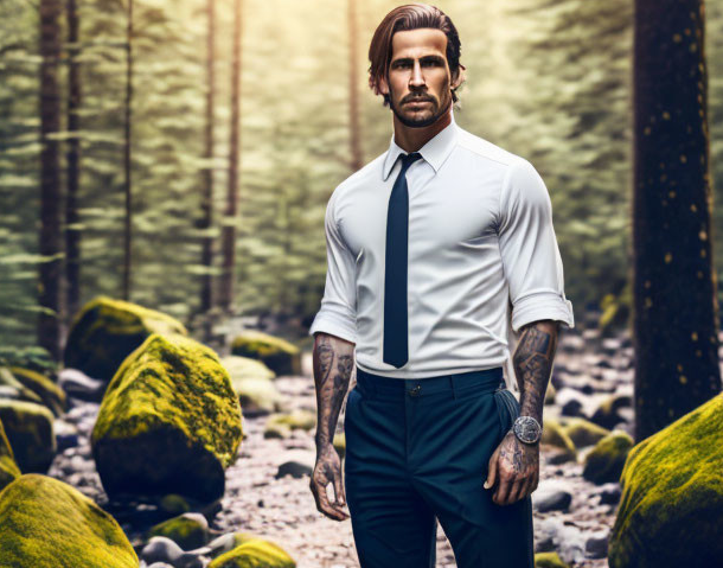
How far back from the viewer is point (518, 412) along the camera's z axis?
3132 millimetres

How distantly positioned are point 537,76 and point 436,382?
24.2 metres

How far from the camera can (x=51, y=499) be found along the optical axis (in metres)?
5.97

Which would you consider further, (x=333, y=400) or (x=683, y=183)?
(x=683, y=183)

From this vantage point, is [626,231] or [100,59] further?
[626,231]

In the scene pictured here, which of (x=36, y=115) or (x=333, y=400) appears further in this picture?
(x=36, y=115)

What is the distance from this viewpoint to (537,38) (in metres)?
23.1

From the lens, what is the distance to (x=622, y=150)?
853 inches

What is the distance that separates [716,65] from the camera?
2098 cm

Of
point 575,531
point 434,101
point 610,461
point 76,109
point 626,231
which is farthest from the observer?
point 626,231

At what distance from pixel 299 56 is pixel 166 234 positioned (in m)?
12.4

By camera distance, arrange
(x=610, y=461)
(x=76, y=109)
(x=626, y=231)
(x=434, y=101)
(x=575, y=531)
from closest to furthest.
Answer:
1. (x=434, y=101)
2. (x=575, y=531)
3. (x=610, y=461)
4. (x=76, y=109)
5. (x=626, y=231)

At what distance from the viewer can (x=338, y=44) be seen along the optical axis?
3154cm

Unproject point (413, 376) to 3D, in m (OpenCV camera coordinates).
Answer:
(0.18, 0.31, 3.18)

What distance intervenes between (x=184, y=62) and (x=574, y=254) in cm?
1186

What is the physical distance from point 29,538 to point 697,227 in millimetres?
5493

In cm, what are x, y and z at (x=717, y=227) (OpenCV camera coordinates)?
(885, -141, 2282)

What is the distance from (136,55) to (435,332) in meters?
19.8

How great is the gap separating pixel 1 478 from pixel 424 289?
564 cm

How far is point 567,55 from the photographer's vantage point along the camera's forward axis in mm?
21467

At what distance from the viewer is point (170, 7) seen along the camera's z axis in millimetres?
24481

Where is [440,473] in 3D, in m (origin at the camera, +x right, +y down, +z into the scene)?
(0.26, 0.63, 3.08)

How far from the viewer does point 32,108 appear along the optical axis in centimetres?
2237
